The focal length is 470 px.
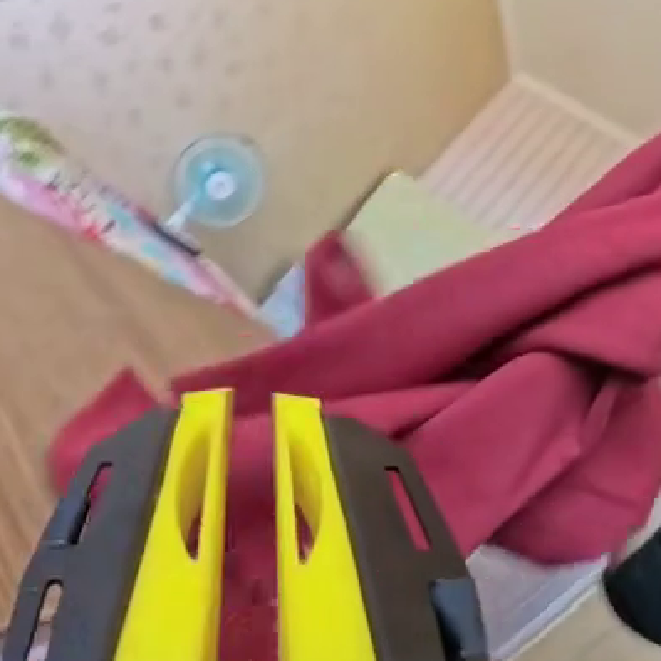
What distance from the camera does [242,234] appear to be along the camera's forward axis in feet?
8.47

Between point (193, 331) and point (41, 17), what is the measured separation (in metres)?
1.27

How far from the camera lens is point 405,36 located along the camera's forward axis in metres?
2.44

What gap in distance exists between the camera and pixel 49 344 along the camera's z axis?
0.48 metres

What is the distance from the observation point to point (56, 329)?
522 millimetres

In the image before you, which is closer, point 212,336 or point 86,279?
point 86,279

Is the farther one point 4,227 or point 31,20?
point 31,20

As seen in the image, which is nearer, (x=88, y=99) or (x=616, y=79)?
(x=88, y=99)

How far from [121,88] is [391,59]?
156.6 centimetres

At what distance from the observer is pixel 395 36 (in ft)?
7.86

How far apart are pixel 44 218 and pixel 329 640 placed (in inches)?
40.82

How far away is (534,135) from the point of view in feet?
10.68

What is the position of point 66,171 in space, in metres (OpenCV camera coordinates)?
(-0.781, -0.511, 1.271)

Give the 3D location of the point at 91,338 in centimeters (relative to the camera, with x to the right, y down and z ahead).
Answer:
(-31.9, 0.3, 58.5)

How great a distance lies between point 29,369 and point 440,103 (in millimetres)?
3264

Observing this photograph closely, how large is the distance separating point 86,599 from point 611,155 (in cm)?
378.6

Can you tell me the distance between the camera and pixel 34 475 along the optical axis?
295 millimetres

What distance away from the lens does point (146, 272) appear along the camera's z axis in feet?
3.75

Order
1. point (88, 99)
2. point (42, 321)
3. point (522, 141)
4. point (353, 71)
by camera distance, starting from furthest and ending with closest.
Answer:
point (522, 141)
point (353, 71)
point (88, 99)
point (42, 321)

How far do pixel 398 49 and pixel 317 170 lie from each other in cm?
84.8

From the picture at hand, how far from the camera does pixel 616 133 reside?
303.3 cm

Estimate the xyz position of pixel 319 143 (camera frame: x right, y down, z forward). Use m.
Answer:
(-0.038, -1.037, 2.559)

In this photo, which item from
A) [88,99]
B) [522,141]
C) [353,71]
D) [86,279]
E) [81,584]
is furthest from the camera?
[522,141]
